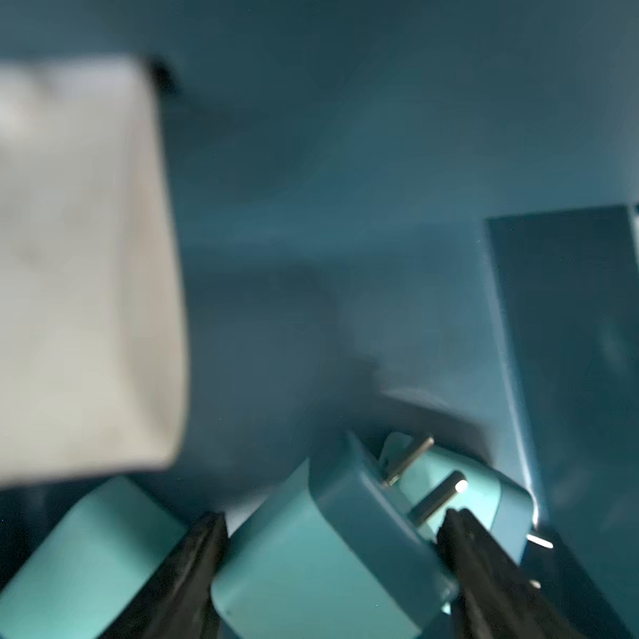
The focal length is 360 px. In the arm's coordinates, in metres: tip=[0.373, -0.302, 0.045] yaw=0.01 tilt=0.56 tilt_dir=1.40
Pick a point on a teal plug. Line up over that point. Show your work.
Teal plug: at (324, 542)
Going straight down, the gripper lands at: (333, 525)
Error right in the picture ≈ -0.004 m
Error up in the picture ≈ 0.006 m (measured parallel to the ground, though from here the point appears below the landing spot)
Picture right, in the arm's axes = (cos(yaw), sin(yaw)) = (cos(0.01), sin(0.01)) = (1.000, 0.010)
Picture up, in the arm's axes = (-sin(yaw), cos(yaw)) = (-0.010, 1.000)
Move = error right × picture right + error up × picture up = -0.004 × (1.000, 0.010) + 0.006 × (-0.010, 1.000) = (-0.004, 0.006) m
Target = tip + move = (0.373, -0.302) + (-0.004, 0.006) = (0.369, -0.296) m
Distance to move = √((-0.004)² + 0.006²) = 0.007 m
Lined up already (within 0.02 m)? 0.007 < 0.02, so yes
